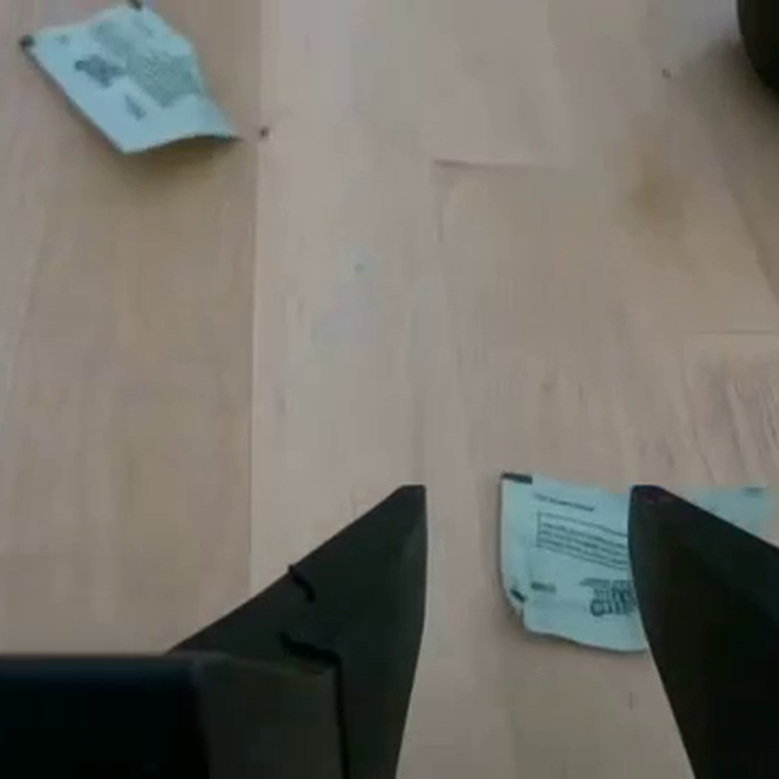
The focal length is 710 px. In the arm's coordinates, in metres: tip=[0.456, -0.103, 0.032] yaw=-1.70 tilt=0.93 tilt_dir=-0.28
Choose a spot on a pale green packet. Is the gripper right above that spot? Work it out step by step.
Pale green packet: pixel (115, 57)
Going straight down, the gripper lands at: (474, 582)
Error right in the picture ≈ -0.097 m
Error up in the picture ≈ 0.129 m
Picture right, in the arm's axes = (cos(yaw), sin(yaw)) = (cos(-1.70), sin(-1.70)) = (-0.129, -0.992)
Picture up, in the arm's axes = (-sin(yaw), cos(yaw)) = (0.992, -0.129)
Move = error right × picture right + error up × picture up = -0.097 × (-0.129, -0.992) + 0.129 × (0.992, -0.129) = (0.140, 0.080) m
New position = tip + move = (0.456, -0.103) + (0.140, 0.080) = (0.596, -0.023) m
Length of the move = √(0.140² + 0.080²) = 0.161 m
Lined up (within 0.02 m)? 0.161 ≥ 0.02, so no
